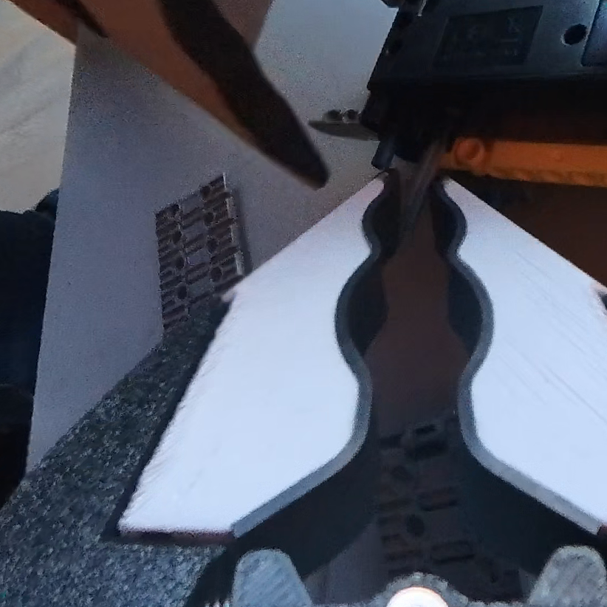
[request] At what distance from the camera does point (32, 375) appear?
[reply] 32.8cm.
[request] At what distance from the camera does point (556, 463) appear?
[reply] 6.8cm.
[request] At what distance from the camera does point (483, 414) appear?
[reply] 7.5cm.
[request] At what distance from the camera does point (428, 455) appear?
[reply] 16.2cm.
[request] At what distance from the camera does point (549, 565) appear?
[reply] 5.8cm.
[request] At what distance from the camera does point (594, 441) appear?
[reply] 6.9cm.
[request] If I'm looking through this camera, how far away is point (122, 55)?
[reply] 31.8cm.
[request] Could you tell me how far apart point (594, 441) and point (428, 455) really are?
[reply] 9.6cm.
